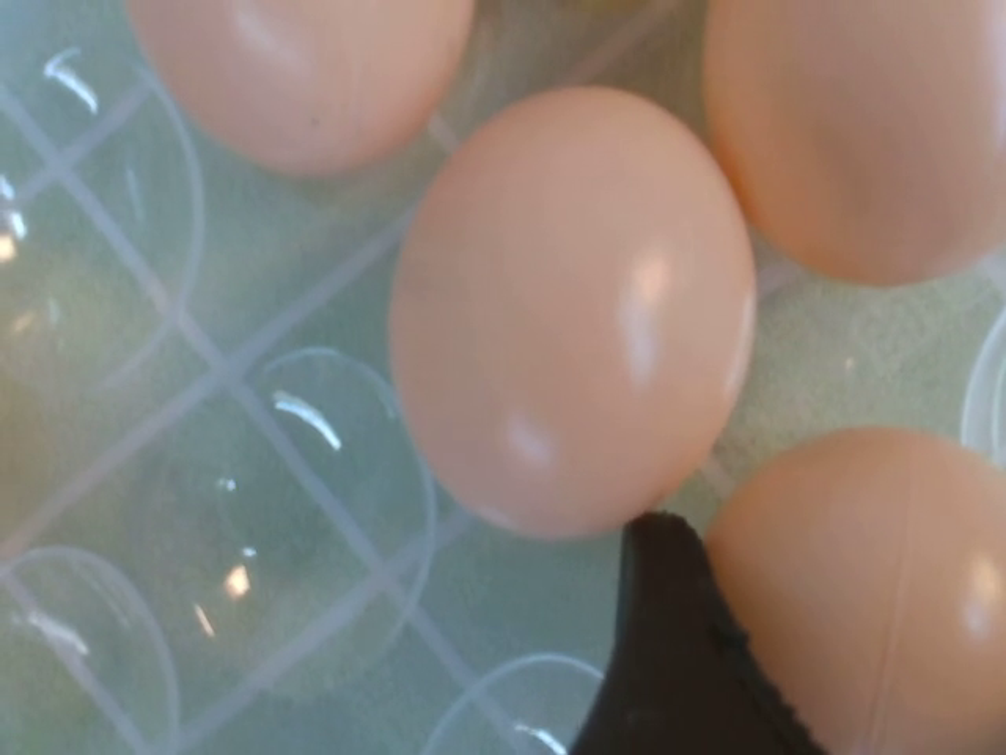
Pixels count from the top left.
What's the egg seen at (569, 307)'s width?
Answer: ~4.3 cm.
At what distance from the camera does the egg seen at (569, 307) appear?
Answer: ~10.5 cm.
